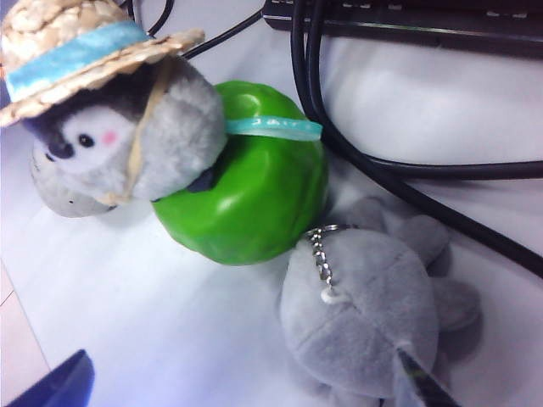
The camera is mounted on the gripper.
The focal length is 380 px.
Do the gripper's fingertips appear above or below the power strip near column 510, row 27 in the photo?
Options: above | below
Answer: below
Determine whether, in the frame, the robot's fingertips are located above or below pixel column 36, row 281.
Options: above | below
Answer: below
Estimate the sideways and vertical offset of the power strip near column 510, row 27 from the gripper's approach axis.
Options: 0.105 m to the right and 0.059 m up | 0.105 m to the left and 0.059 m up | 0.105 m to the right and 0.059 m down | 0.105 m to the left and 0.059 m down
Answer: 0.105 m to the right and 0.059 m up
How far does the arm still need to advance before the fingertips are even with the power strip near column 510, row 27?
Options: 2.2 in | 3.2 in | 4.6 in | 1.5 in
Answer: 4.6 in
